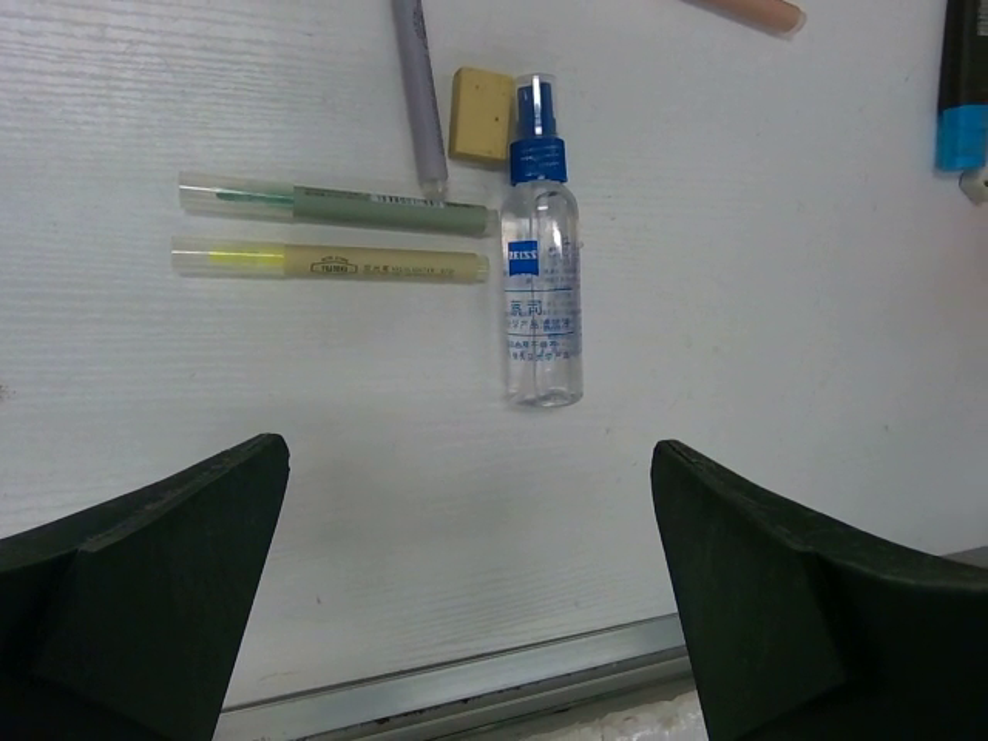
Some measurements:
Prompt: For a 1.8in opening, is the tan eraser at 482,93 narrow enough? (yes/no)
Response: yes

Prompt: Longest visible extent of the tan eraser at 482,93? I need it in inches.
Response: Measured end to end, the tan eraser at 482,93 is approximately 1.3in.

